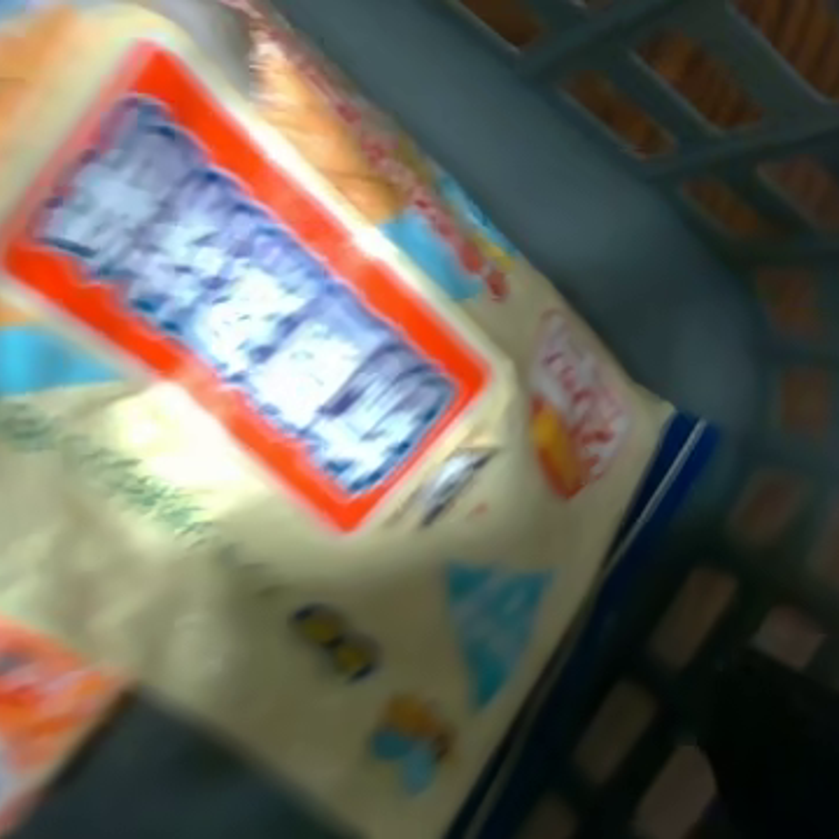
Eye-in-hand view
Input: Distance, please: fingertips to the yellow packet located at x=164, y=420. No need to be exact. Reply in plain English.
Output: The yellow packet located at x=164, y=420 sits 7 cm from the gripper's fingertips.
